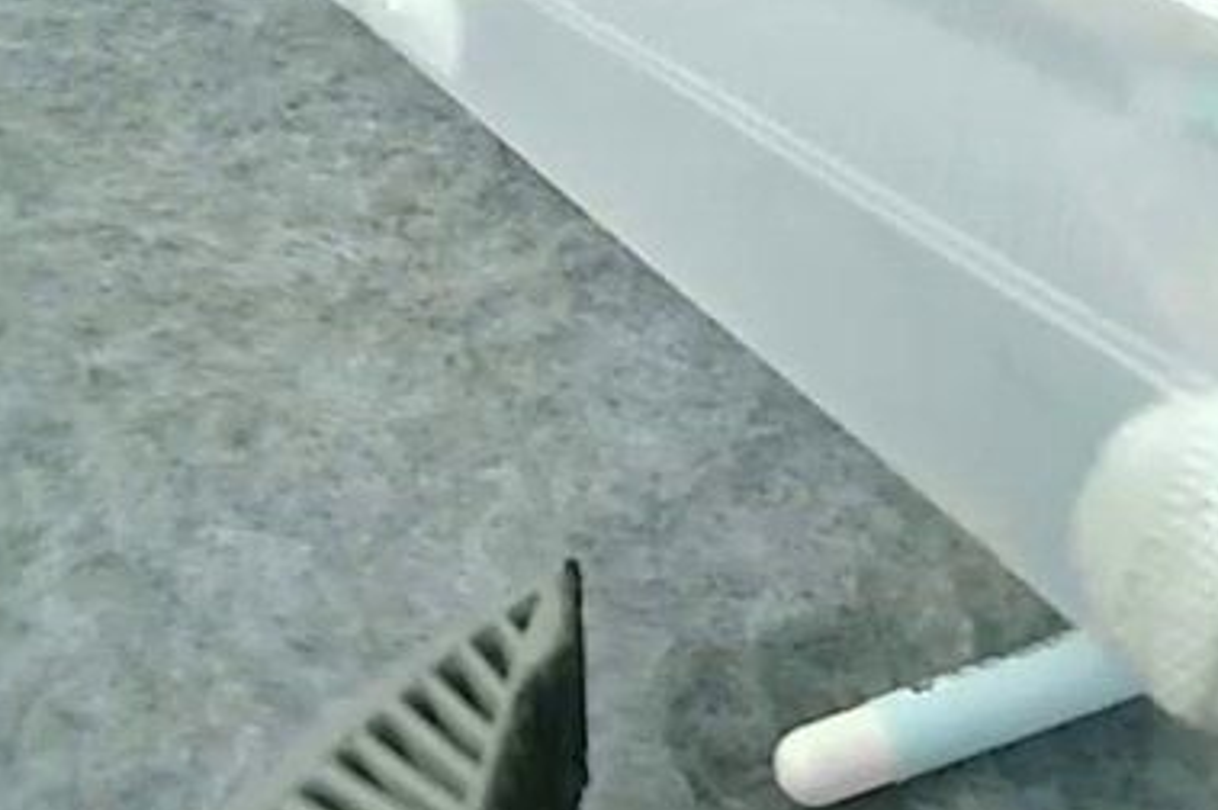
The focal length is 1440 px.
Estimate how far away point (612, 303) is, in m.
0.231
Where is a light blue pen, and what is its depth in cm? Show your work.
Location: (904, 734)
Opposite edges: (940, 680), (965, 757)
Span in pixels = sqrt((965 - 940)^2 + (757 - 680)^2) = 81 px
True span ≈ 1.1 cm
Depth = focal length * true span / span in pixels = 1440 * 1.1 / 81 = 19.6 cm
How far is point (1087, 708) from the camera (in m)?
0.199
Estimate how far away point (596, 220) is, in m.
0.231
